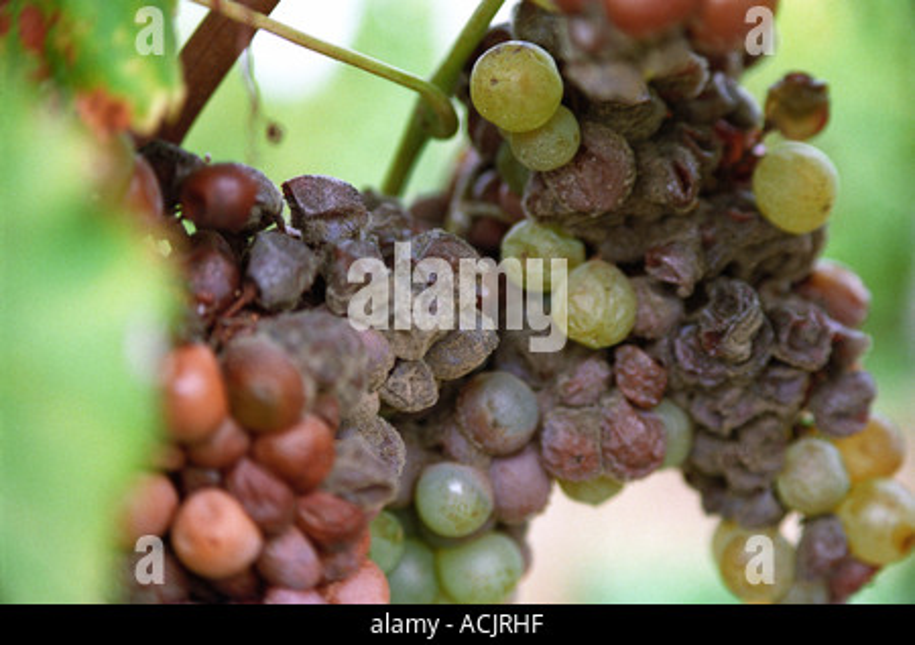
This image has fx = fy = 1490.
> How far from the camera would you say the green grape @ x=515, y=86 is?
22.4 cm.
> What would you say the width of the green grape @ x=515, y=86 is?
1.4 cm.
